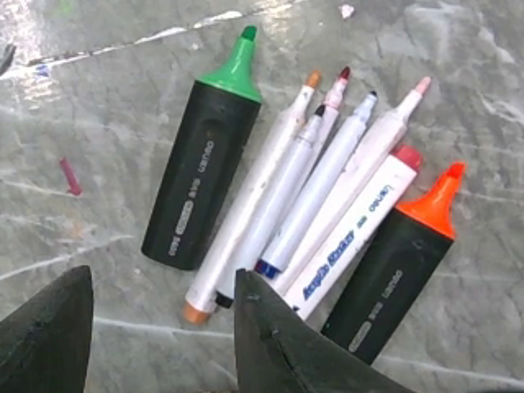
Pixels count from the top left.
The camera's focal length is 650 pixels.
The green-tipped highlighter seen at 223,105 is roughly 1 inch across.
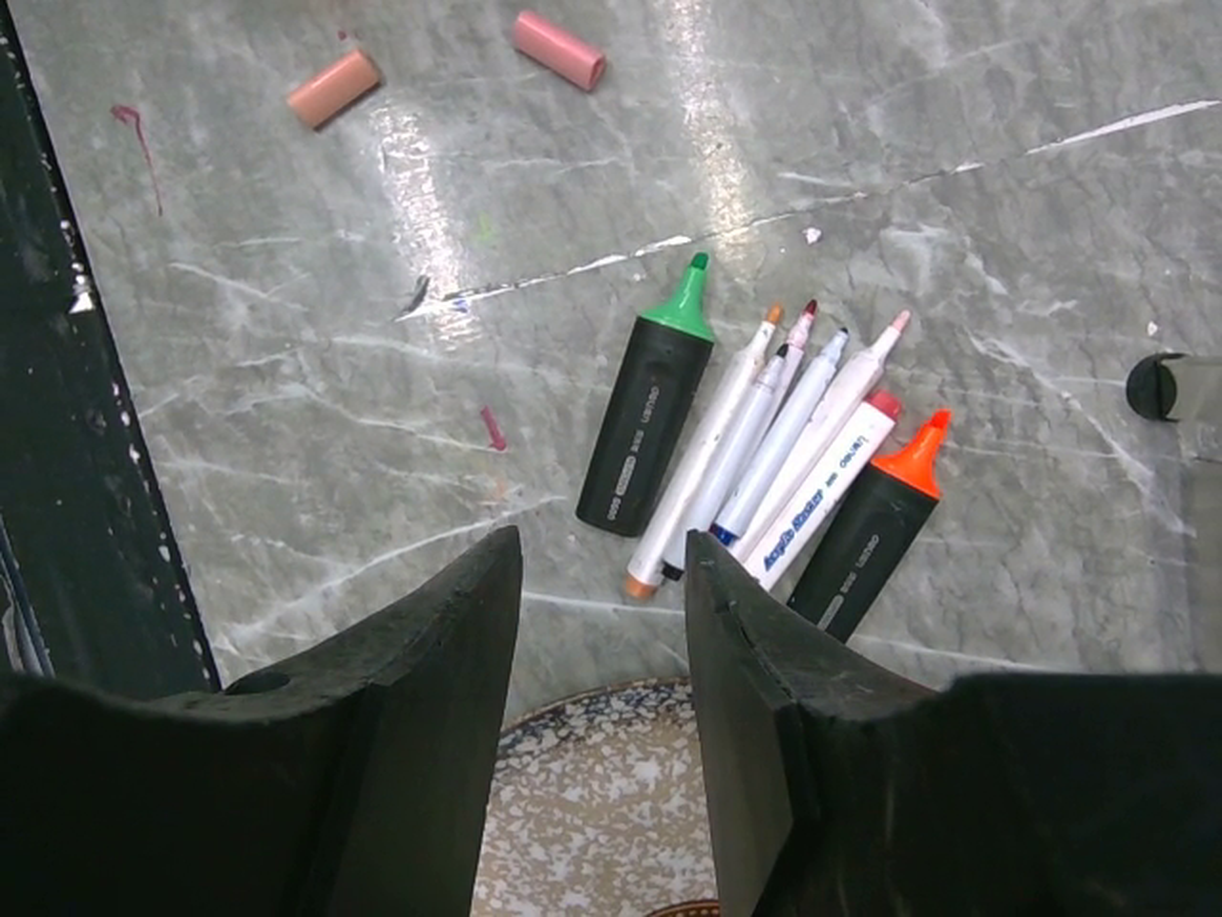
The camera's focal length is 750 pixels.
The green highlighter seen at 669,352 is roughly 1 inch across.
